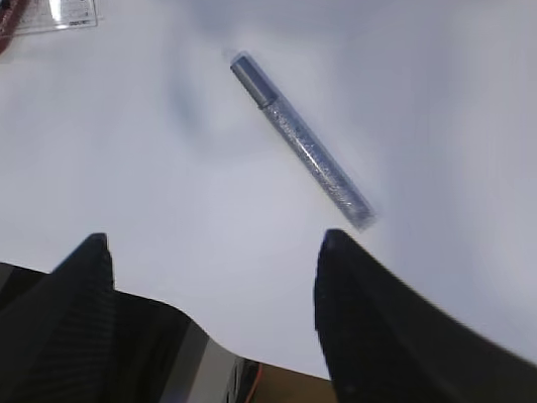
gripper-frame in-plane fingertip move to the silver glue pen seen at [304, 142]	Right by 2.3 inches / down by 2.0 inches
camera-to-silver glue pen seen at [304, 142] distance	11.7 inches
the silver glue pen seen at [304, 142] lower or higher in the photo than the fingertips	Higher
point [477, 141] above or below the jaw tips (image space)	Above
